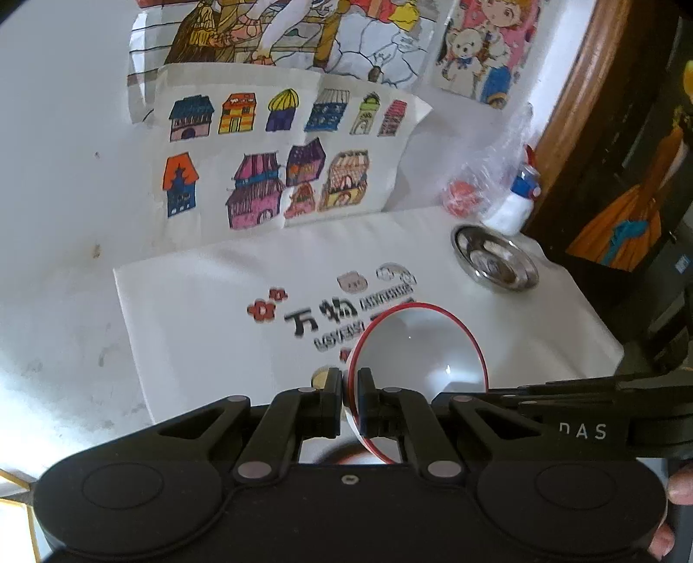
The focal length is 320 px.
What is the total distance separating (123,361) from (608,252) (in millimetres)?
1475

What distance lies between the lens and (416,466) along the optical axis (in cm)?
6.0

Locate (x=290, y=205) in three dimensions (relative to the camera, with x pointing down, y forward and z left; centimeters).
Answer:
(-13.3, 44.6, 8.5)

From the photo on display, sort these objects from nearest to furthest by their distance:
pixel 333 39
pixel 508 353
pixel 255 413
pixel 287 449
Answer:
pixel 287 449 < pixel 255 413 < pixel 333 39 < pixel 508 353

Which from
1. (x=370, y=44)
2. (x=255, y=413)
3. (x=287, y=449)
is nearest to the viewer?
(x=287, y=449)

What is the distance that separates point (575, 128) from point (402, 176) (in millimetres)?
418

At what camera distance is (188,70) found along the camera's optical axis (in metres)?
0.230

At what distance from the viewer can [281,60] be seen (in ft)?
0.911

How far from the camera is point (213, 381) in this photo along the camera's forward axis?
0.285 metres

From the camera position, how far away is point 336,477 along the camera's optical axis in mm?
58

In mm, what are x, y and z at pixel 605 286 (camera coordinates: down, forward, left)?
(-53, 1109, -1135)

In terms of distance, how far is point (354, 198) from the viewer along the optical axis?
50.4 cm

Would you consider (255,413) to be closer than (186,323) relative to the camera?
Yes

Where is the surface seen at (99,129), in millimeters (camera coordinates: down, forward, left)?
(-166, 214, 246)

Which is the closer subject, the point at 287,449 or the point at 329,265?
the point at 287,449

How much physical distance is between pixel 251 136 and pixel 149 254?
19.8 cm

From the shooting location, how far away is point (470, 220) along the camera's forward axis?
0.626 metres

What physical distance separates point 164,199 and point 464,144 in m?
0.536

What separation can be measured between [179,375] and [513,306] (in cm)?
48.2

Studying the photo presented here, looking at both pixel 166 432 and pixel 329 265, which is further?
pixel 329 265

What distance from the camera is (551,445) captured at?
2.40 inches

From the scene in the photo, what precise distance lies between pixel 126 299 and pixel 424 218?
511 mm

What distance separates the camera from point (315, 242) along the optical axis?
0.462 metres
